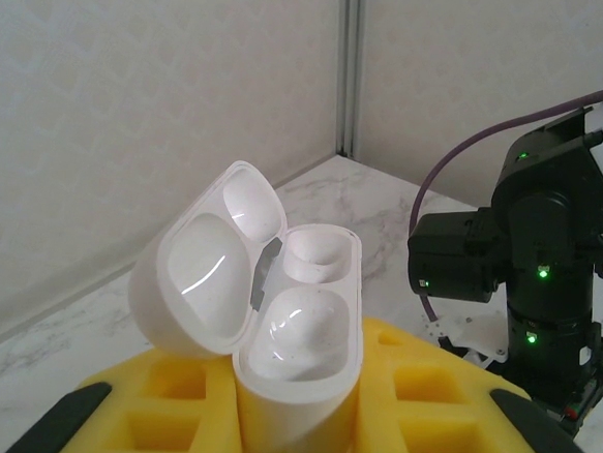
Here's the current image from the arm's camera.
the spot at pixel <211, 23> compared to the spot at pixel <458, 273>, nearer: the spot at pixel <458, 273>
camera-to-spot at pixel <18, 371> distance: 437 millimeters
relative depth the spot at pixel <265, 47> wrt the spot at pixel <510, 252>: 335 millimeters
